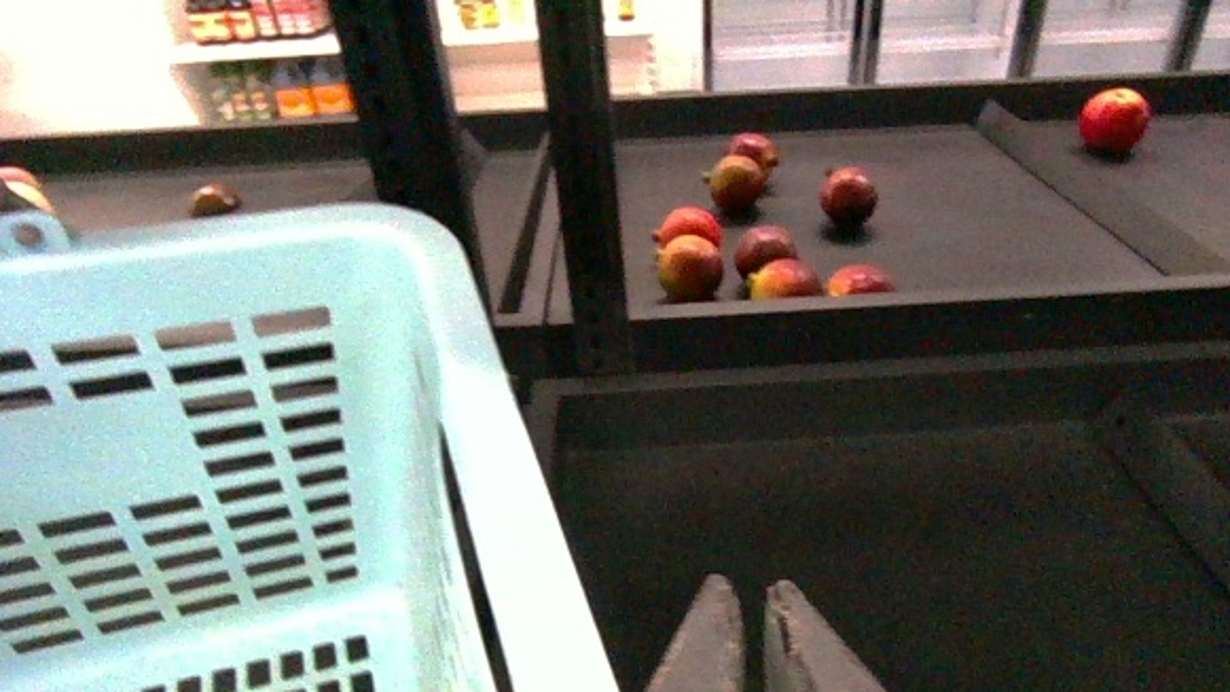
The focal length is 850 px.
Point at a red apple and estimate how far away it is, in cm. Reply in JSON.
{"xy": [1112, 123], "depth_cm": 129.8}
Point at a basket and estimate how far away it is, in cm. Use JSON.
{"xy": [269, 472], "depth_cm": 31.4}
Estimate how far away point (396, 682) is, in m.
0.366
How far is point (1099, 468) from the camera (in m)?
0.769
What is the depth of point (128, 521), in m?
0.305
